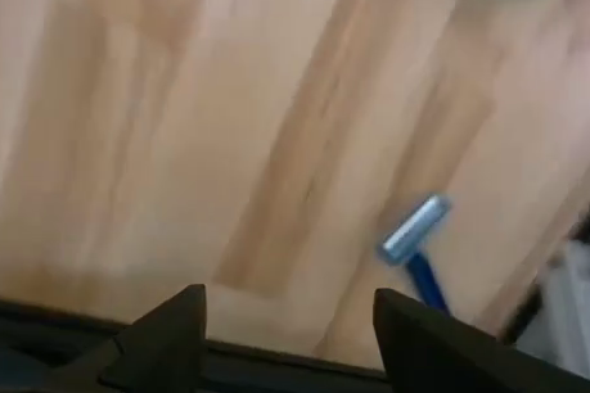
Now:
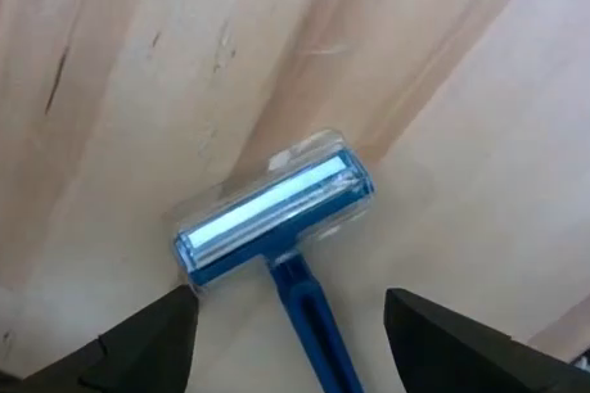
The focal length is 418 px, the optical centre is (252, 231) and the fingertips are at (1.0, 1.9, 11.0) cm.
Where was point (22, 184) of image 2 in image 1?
[288, 238]
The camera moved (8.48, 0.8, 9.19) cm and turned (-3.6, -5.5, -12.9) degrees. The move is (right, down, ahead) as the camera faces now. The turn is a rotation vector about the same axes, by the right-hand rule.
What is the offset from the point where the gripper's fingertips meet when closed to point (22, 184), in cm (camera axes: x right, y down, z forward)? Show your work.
Match in image 1: (288, 238)
Lens distortion: small
Without the rotation = (288, 238) rotated by (3.6, 5.5, 12.9) degrees = (329, 224)
Parallax in x = 329 - 22 = 307 px
Pixels from centre = 329 - 252 = 77 px
Depth = (focal length × move right - pixels from centre × move ahead) / parallax = (418 × 8.48 - 77 × 9.19) / 307 = (3544.64 - 707.63) / 307 = 2837.01 / 307 = 9.2 cm
Right of the camera = (x - centre x) × depth / focal length = (22 - 252) × 9.2 / 418 = -5.1 cm
Down from the camera = (y - centre y) × depth / focal length = (184 - 231) × 9.2 / 418 = -1.0 cm
From the fingertips = (right, down, depth) - fingertips = (-5.1, -1.0, 9.2) - (1.0, 1.9, 11.0) = (-6.1, -2.9, -1.8) cm
Would closing now pinch that exact spot? no
